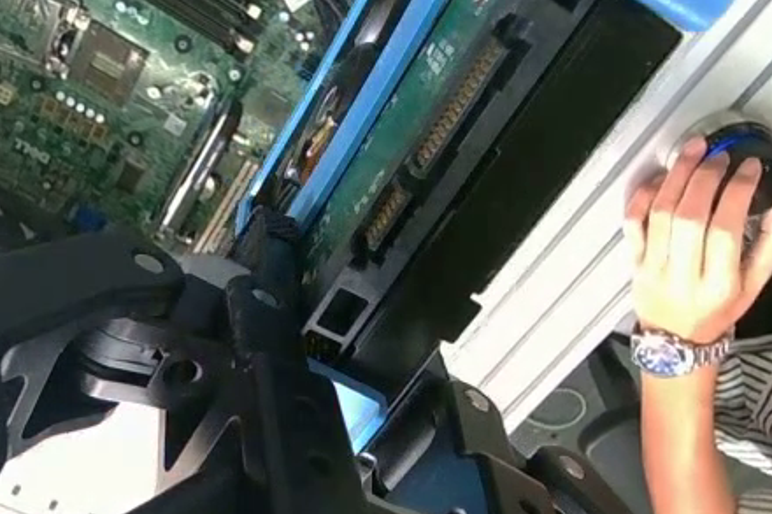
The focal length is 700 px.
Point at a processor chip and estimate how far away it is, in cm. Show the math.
Pixel: (109, 62)
Endpoints: (79, 47), (137, 79)
Size in the image = sqrt((137 - 79)^2 + (79 - 47)^2) = 66 px
Physical size ≈ 4.2 cm
Depth = focal length * physical size / size in the image = 700 * 4.2 / 66 = 44.5 cm
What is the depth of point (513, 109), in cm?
10.5
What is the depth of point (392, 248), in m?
0.118
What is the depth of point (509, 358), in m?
0.609
